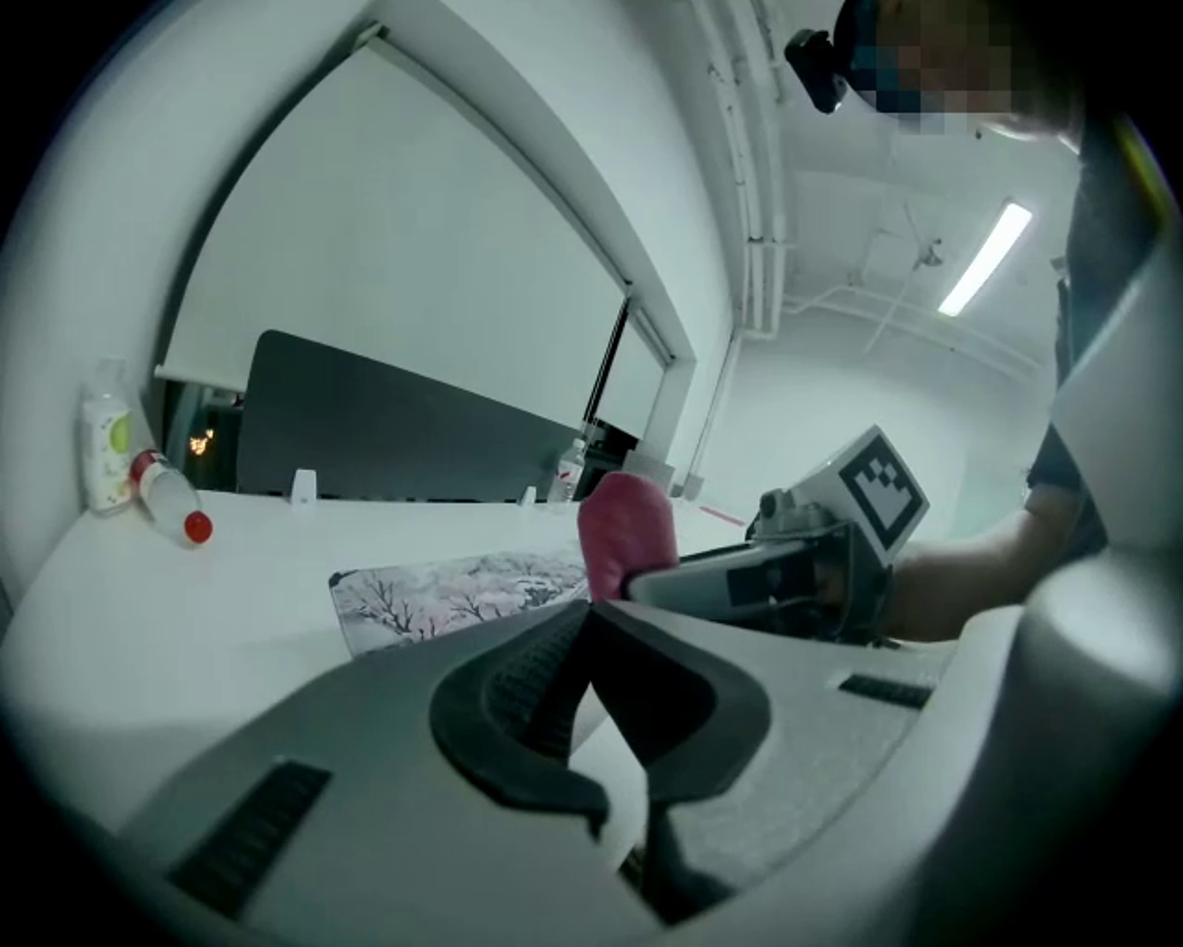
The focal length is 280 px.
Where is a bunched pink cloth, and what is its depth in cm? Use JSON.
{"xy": [631, 533], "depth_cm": 16.1}
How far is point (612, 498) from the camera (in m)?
0.17
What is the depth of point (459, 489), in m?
0.58
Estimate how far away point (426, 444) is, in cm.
48.3
